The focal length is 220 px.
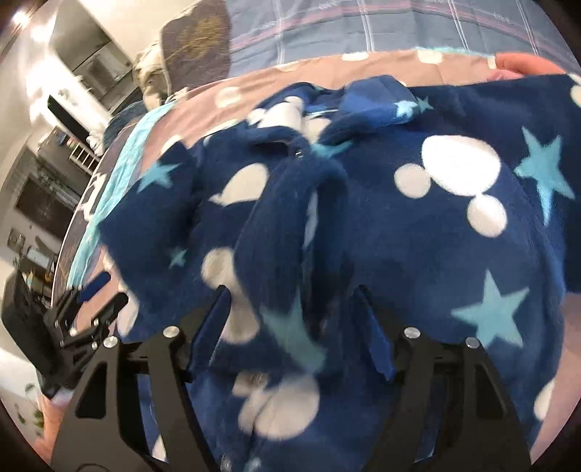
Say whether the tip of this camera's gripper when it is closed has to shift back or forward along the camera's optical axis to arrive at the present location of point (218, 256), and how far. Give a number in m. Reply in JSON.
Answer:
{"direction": "forward", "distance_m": 0.054}

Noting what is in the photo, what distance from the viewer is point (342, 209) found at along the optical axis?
0.497 feet

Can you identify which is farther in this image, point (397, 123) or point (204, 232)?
point (204, 232)

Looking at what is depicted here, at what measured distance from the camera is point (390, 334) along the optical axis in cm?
7.4

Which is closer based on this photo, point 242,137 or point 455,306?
point 455,306

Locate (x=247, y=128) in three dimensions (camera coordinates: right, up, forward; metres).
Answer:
(-0.051, 0.120, 0.240)

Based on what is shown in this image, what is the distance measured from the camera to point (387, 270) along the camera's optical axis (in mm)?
126

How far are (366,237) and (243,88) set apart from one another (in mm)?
551

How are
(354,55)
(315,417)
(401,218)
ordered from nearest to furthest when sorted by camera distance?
(315,417) → (401,218) → (354,55)

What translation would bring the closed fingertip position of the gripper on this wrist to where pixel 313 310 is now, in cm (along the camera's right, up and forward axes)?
(1.3, -1.1, 0.0)

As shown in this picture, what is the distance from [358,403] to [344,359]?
1.14 inches

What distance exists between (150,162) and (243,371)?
1.927 feet

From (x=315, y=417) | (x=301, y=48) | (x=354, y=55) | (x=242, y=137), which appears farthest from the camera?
(x=301, y=48)

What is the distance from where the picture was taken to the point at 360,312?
101 mm

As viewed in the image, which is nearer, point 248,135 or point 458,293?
point 458,293

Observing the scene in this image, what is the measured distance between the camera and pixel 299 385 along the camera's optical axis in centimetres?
10.9

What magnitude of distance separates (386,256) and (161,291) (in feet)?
0.63

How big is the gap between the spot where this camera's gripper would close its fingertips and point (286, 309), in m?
0.01

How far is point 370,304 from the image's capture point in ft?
0.31

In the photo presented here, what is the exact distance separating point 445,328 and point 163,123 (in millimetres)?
736

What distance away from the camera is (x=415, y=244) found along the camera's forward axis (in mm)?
123

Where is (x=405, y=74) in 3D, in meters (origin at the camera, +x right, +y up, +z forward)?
(0.233, 0.319, 0.330)

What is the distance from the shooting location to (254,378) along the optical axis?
11.8 cm

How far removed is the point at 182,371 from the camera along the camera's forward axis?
0.200 ft

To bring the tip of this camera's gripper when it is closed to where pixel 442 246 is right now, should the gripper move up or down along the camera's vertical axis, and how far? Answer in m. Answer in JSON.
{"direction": "up", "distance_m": 0.027}

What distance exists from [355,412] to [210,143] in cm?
33.0

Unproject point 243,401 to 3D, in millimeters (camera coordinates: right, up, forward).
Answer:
(-30, -106, 108)
